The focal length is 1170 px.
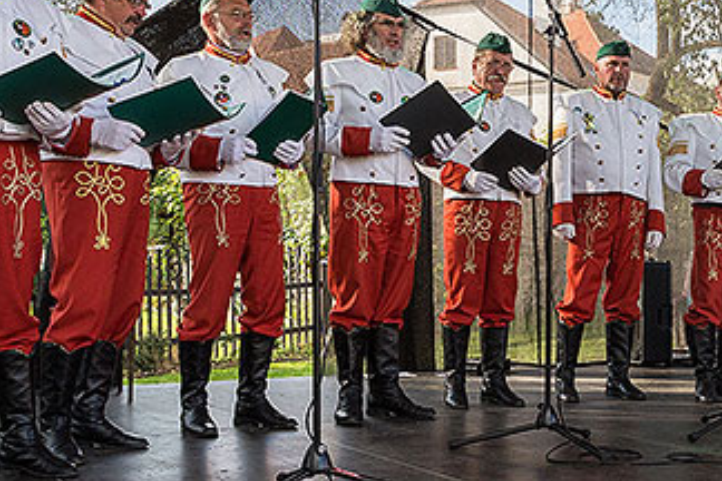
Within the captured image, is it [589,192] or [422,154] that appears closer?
[422,154]

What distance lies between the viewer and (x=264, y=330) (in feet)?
16.7

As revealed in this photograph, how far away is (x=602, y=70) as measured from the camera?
6304mm

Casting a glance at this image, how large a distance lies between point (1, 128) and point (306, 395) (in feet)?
10.7

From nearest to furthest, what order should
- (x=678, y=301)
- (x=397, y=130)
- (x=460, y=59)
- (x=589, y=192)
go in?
(x=397, y=130) < (x=589, y=192) < (x=460, y=59) < (x=678, y=301)

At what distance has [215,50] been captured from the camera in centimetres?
501

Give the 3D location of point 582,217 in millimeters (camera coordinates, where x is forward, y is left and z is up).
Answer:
(6116, -1178, 123)

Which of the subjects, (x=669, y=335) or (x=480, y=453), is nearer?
(x=480, y=453)

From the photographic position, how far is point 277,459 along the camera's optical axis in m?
4.25

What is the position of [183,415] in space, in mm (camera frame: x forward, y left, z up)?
(5021, 724, -721)

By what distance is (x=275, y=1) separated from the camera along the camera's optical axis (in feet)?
20.9

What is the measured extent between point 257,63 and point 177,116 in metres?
1.48

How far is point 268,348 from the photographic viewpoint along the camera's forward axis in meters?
5.13

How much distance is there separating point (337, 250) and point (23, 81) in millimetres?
2181

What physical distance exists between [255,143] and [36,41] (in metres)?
0.96

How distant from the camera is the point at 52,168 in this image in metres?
4.32

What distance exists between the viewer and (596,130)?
6030 millimetres

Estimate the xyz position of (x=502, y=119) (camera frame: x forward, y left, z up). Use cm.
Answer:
(576, -71, 61)

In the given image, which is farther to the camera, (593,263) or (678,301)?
(678,301)

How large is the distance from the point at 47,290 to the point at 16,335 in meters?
1.04

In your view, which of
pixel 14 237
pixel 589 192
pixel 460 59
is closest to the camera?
pixel 14 237

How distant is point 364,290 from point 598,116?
171 cm

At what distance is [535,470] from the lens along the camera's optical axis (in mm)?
3937
